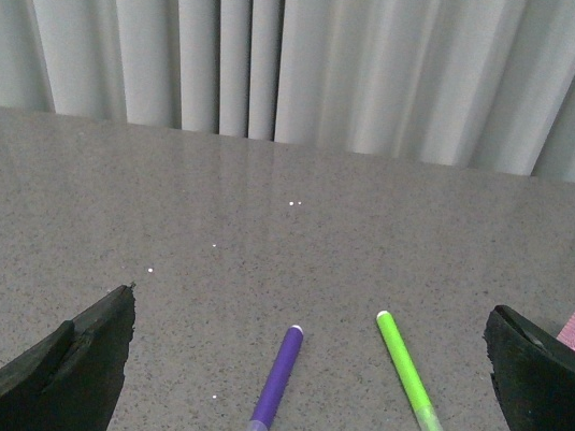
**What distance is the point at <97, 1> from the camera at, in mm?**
About 659 millimetres

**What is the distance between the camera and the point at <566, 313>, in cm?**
About 43.0 centimetres

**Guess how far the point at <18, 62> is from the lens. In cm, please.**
About 72.5 centimetres

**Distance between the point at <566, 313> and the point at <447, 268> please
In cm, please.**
About 11.6 centimetres

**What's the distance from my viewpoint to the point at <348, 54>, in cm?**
About 65.8 centimetres

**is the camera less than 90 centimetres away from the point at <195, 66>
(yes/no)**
Yes

